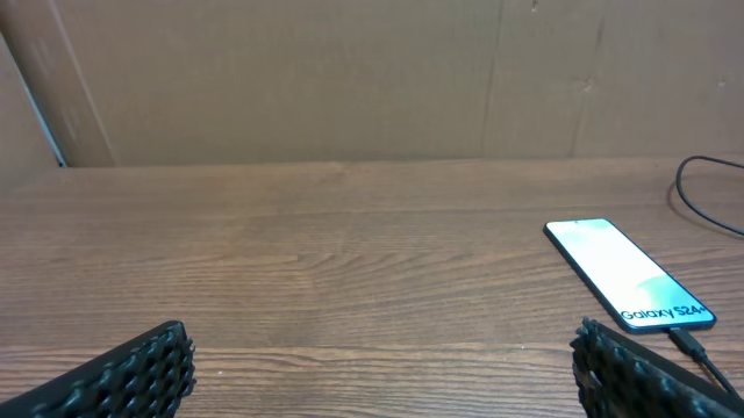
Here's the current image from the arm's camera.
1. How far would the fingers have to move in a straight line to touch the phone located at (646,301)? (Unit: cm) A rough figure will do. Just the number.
33
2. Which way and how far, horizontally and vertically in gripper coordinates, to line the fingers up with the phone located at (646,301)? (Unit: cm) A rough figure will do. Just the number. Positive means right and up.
23, -14
